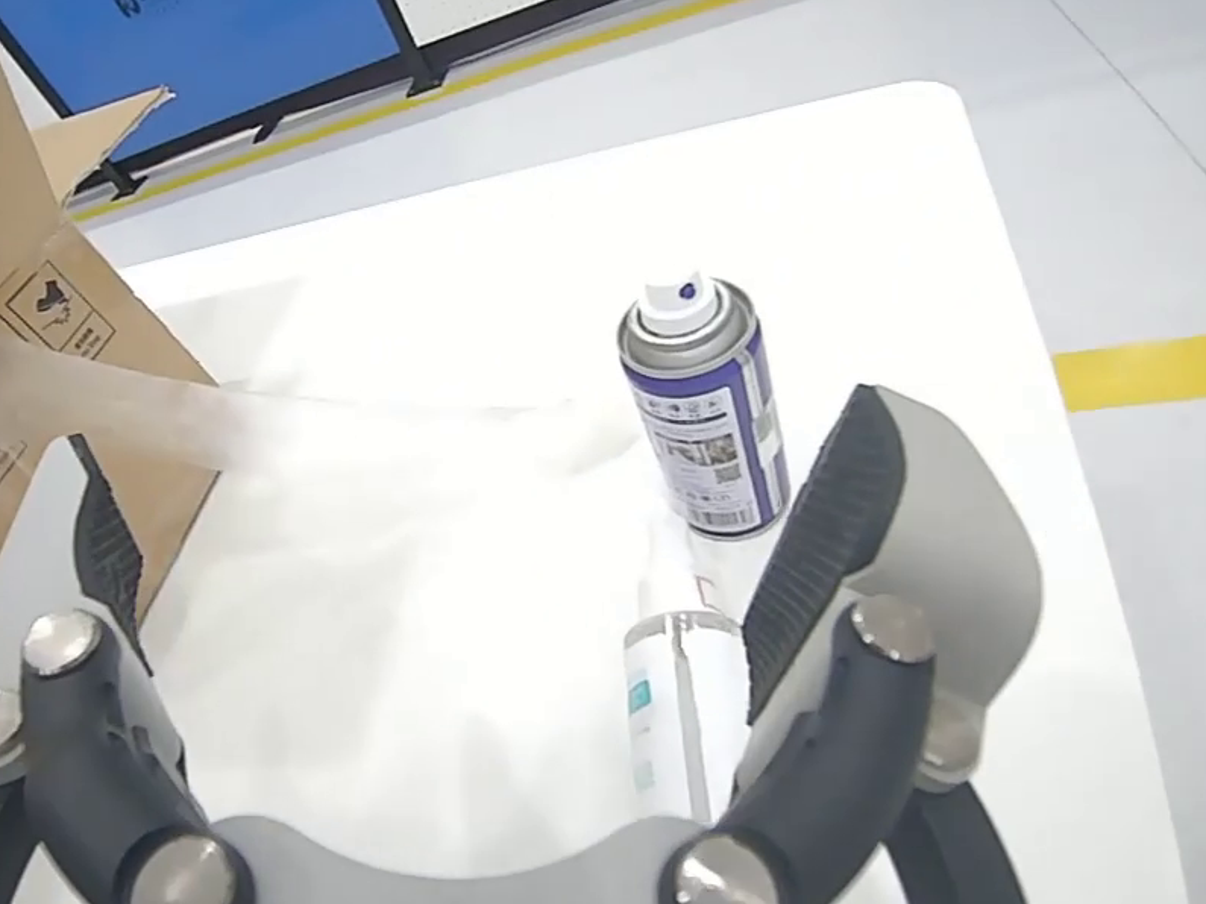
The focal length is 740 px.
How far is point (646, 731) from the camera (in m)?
0.201
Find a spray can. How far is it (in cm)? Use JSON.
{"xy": [690, 335], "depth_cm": 21.3}
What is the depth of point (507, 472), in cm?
33.9
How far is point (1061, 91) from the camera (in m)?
1.312
